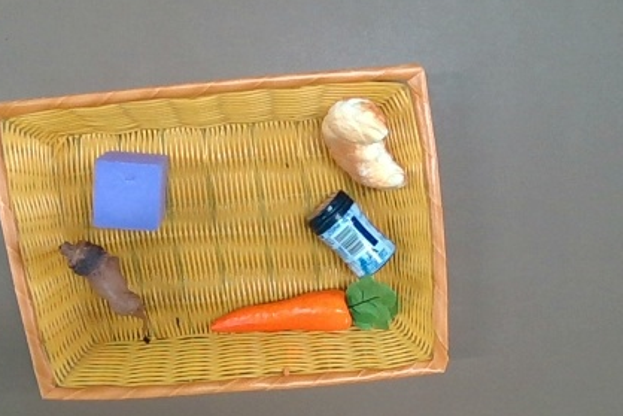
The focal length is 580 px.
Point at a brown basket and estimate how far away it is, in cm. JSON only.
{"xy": [233, 245], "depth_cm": 58.2}
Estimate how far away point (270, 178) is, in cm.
57.0
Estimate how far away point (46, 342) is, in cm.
54.4
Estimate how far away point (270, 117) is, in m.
0.549
